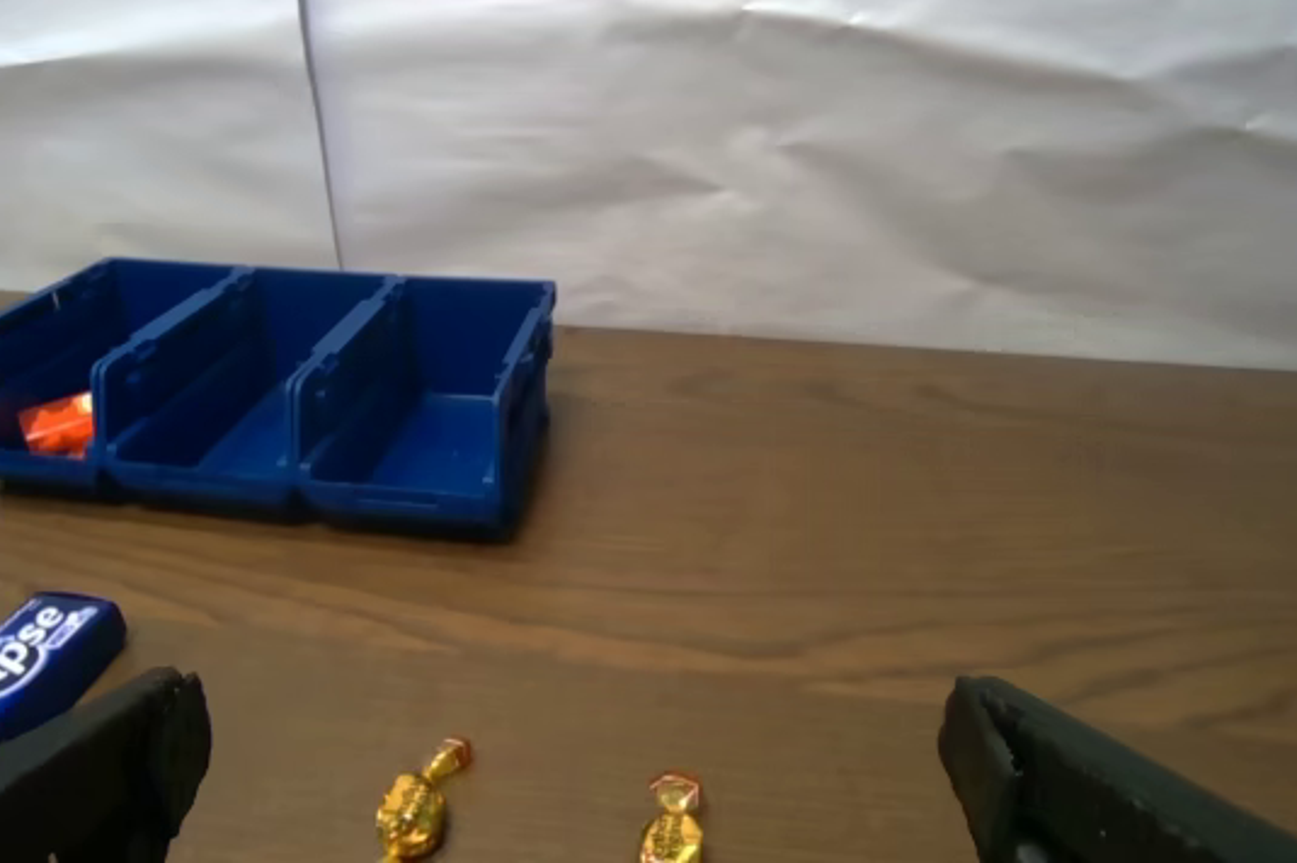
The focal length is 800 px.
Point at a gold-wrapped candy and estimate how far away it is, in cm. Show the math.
Pixel: (410, 813)
Opposite edges: (391, 788), (445, 808)
Size in pixels = √((445 - 391)² + (808 - 788)²) = 58 px
Actual size ≈ 1.9 cm
Distance from the camera = focal length × actual size / size in pixels = 800 × 1.9 / 58 = 26.2 cm
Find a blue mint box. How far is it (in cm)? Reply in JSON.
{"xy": [30, 670], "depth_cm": 28.8}
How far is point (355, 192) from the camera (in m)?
0.58
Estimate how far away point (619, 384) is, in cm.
53.8
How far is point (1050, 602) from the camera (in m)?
0.36
